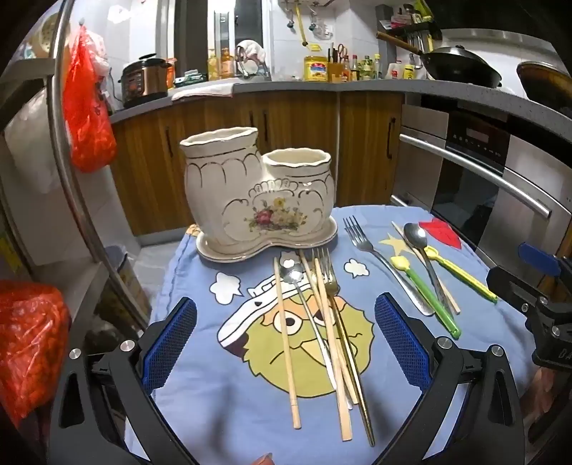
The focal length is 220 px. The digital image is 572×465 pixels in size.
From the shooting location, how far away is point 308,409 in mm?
128

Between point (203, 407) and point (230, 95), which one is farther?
point (230, 95)

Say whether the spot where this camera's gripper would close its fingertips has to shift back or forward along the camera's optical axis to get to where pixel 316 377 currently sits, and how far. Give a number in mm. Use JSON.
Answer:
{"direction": "forward", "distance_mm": 22}

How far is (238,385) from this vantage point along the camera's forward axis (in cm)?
14.5

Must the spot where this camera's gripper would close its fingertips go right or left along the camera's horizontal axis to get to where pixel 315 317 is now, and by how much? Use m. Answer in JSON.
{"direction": "right", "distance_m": 0.028}

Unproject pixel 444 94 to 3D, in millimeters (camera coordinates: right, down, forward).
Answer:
(391, -349, 351)

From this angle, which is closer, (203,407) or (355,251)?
(203,407)

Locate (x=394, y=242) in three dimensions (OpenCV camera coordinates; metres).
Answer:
(0.157, 0.009, 0.293)

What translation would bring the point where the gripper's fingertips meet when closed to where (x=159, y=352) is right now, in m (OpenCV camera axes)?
(-0.049, 0.010, -0.064)

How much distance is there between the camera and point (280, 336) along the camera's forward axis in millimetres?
187

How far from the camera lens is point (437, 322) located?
0.588ft

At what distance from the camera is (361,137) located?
838mm

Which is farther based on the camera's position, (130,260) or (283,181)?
(130,260)

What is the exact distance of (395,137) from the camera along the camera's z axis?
632 mm

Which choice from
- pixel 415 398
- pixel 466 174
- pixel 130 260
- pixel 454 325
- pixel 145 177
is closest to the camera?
pixel 415 398

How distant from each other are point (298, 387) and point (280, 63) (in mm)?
1670

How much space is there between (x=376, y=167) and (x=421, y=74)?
80.8 cm

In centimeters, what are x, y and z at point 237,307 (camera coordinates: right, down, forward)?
(-5.0, 7.3, 21.4)

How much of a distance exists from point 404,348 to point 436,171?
0.610m

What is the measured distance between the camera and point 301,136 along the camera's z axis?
1.020 m

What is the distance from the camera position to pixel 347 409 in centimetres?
12.4

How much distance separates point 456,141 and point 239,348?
627 millimetres

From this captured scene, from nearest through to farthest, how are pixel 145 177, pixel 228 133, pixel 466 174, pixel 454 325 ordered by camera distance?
pixel 454 325
pixel 228 133
pixel 466 174
pixel 145 177

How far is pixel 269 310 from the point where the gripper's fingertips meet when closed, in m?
0.093

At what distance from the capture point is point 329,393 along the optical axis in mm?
139

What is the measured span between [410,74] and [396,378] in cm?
148.9

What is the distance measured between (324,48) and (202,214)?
5.118 feet
